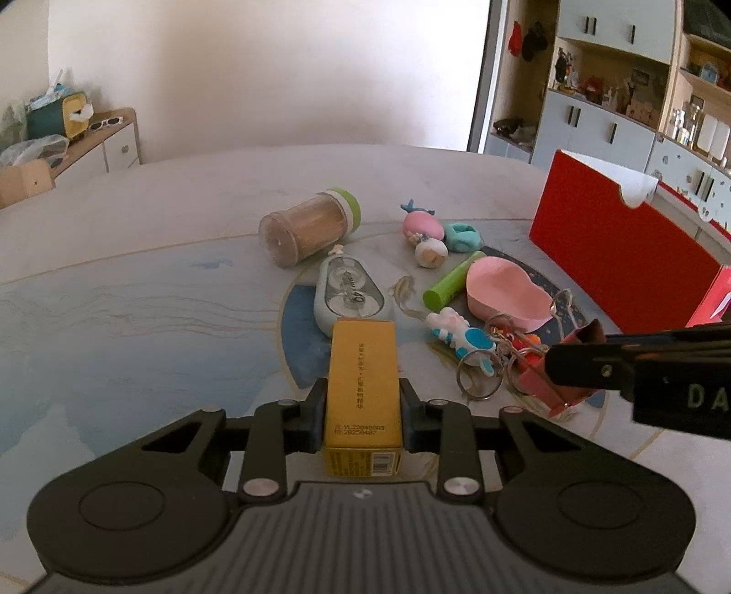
In the depth comparison of the point at (513, 127) and the point at (399, 326), the closer one is the point at (399, 326).
In the depth comparison of the point at (368, 248) and the point at (84, 320), the closer one is the point at (84, 320).
In the depth comparison of the point at (376, 59) and the point at (462, 154), the closer one is the point at (462, 154).
The point at (392, 86) lies at roughly 1005 millimeters from the camera.
